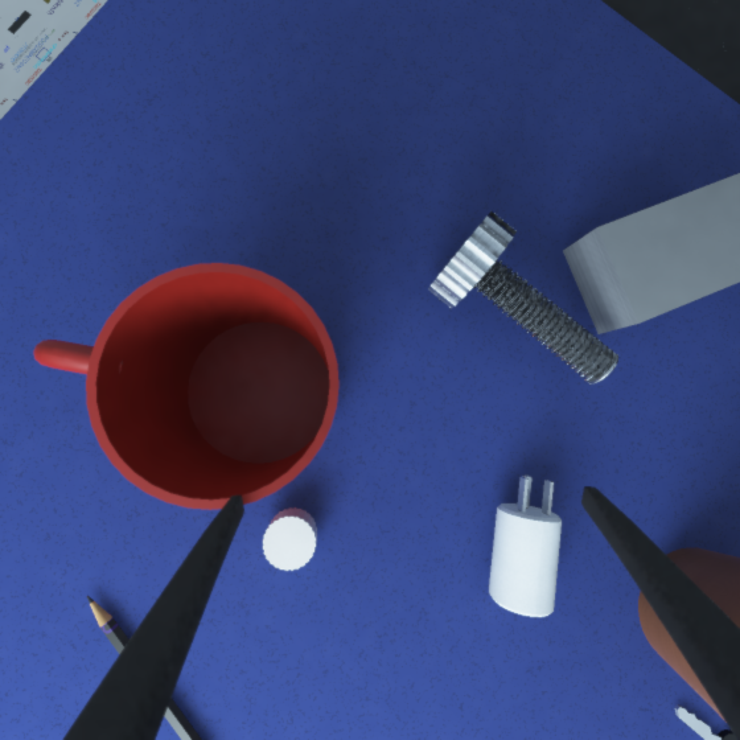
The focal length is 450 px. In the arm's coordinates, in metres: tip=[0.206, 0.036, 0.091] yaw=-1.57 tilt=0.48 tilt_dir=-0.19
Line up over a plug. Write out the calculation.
Plug: at (526, 554)
Spot straight below the gripper: (379, 459)
Gap right in the image ≈ 0.065 m
Gap up in the image ≈ -0.043 m
Image right, in the arm's axes = (cos(yaw), sin(yaw)) = (cos(-1.57), sin(-1.57)) = (0.001, -1.000)
Image up, in the arm's axes = (-sin(yaw), cos(yaw)) = (1.000, 0.001)
Move = gap right * image right + gap up * image up = 0.065 * (0.001, -1.000) + (-0.043) * (1.000, 0.001) = (-0.043, -0.065) m
Goal = tip + move = (0.206, 0.036) + (-0.043, -0.065) = (0.163, -0.029) m
Distance to move = sqrt((-0.043)^2 + (-0.065)^2) = 0.078 m
Already lined up (within 0.02 m)? 0.078 >= 0.02, so no
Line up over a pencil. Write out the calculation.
Pencil: at (118, 644)
Spot straight below the gripper: (379, 459)
Gap right in the image ≈ -0.128 m
Gap up in the image ≈ -0.081 m
Image right, in the arm's axes = (cos(yaw), sin(yaw)) = (cos(-1.57), sin(-1.57)) = (0.001, -1.000)
Image up, in the arm's axes = (-sin(yaw), cos(yaw)) = (1.000, 0.001)
Move = gap right * image right + gap up * image up = -0.128 * (0.001, -1.000) + (-0.081) * (1.000, 0.001) = (-0.081, 0.128) m
Goal = tip + move = (0.206, 0.036) + (-0.081, 0.128) = (0.125, 0.164) m
Distance to move = sqrt((-0.081)^2 + 0.128^2) = 0.151 m
Already lined up (within 0.02 m)? 0.151 >= 0.02, so no
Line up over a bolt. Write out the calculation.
Bolt: at (521, 300)
Spot straight below the gripper: (379, 459)
Gap right in the image ≈ 0.069 m
Gap up in the image ≈ 0.077 m
Image right, in the arm's axes = (cos(yaw), sin(yaw)) = (cos(-1.57), sin(-1.57)) = (0.001, -1.000)
Image up, in the arm's axes = (-sin(yaw), cos(yaw)) = (1.000, 0.001)
Move = gap right * image right + gap up * image up = 0.069 * (0.001, -1.000) + 0.077 * (1.000, 0.001) = (0.077, -0.069) m
Goal = tip + move = (0.206, 0.036) + (0.077, -0.069) = (0.283, -0.033) m
Distance to move = sqrt(0.077^2 + (-0.069)^2) = 0.103 m
Already lined up (within 0.02 m)? 0.103 >= 0.02, so no
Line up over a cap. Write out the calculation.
Cap: at (290, 539)
Spot straight below the gripper: (379, 459)
Gap right in the image ≈ -0.045 m
Gap up in the image ≈ -0.034 m
Image right, in the arm's axes = (cos(yaw), sin(yaw)) = (cos(-1.57), sin(-1.57)) = (0.001, -1.000)
Image up, in the arm's axes = (-sin(yaw), cos(yaw)) = (1.000, 0.001)
Move = gap right * image right + gap up * image up = -0.045 * (0.001, -1.000) + (-0.034) * (1.000, 0.001) = (-0.034, 0.045) m
Goal = tip + move = (0.206, 0.036) + (-0.034, 0.045) = (0.172, 0.081) m
Distance to move = sqrt((-0.034)^2 + 0.045^2) = 0.056 m
Already lined up (within 0.02 m)? 0.056 >= 0.02, so no
